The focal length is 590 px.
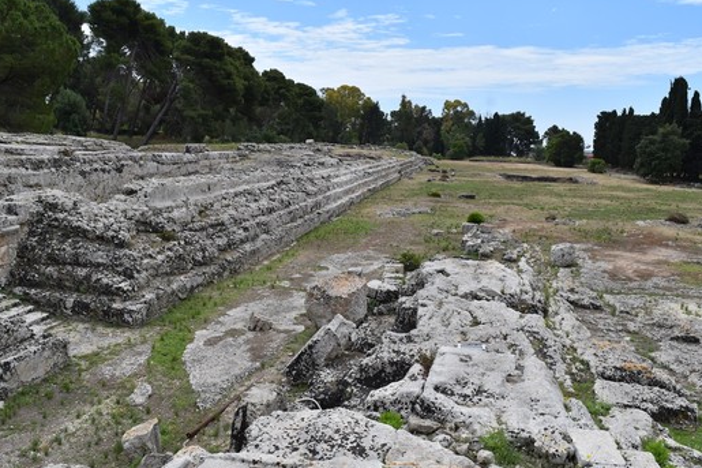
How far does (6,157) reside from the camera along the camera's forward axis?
1202cm

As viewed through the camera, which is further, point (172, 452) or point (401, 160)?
point (401, 160)

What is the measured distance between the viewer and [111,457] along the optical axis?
543 centimetres

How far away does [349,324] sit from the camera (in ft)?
25.9

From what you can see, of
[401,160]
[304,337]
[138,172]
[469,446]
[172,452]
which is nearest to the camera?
[469,446]

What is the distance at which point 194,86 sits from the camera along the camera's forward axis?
41989 millimetres

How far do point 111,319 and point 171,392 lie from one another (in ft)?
7.97

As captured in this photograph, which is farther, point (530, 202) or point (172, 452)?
point (530, 202)

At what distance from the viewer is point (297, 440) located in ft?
15.3

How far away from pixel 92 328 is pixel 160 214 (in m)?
3.12

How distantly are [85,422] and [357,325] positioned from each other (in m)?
3.97

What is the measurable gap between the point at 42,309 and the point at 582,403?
7430mm

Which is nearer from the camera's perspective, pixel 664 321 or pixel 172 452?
pixel 172 452

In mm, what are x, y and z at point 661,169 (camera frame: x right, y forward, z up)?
(21298, 40850, 4402)

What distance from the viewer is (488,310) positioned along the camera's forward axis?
8027 mm

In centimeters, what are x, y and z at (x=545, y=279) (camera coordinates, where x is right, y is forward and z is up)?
(396, 1213, -91)

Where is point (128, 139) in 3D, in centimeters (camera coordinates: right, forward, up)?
(-1572, 4176, 666)

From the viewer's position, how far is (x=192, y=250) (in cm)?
1096

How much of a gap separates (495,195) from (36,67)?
69.3ft

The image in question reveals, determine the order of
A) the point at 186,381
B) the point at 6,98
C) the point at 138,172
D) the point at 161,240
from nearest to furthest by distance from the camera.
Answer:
the point at 186,381 → the point at 161,240 → the point at 138,172 → the point at 6,98

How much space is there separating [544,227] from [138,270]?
13731 mm

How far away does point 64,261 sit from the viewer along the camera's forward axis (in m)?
9.31

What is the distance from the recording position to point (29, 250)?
30.8 ft
